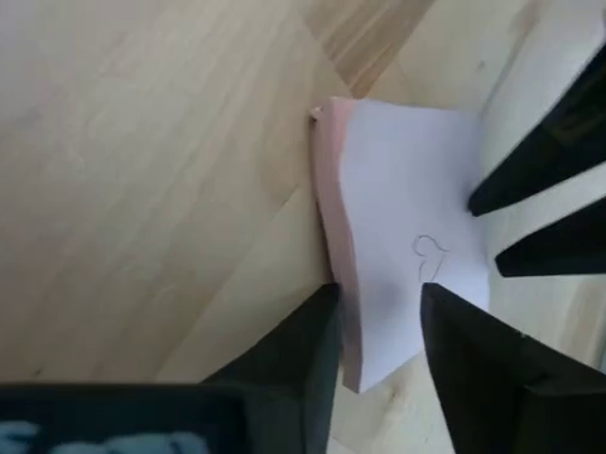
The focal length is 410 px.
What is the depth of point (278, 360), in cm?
6.5
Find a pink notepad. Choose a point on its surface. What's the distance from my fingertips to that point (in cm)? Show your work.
Where the fingertips would meet: pixel (379, 299), depth ≈ 10.9 cm
Pink notepad: pixel (395, 158), depth ≈ 10.8 cm
Ahead = object depth - fingertip depth = 10.8 - 10.9 = -0.1 cm
Right of the fingertips ≈ 0.4 cm
Down from the fingertips ≈ -3.7 cm
Straight-line distance = sqrt(ahead^2 + right^2 + down^2) = sqrt((-0.1)^2 + 0.4^2 + (-3.7)^2) = 3.7 cm
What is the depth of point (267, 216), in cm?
8.6
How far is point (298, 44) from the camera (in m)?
0.09
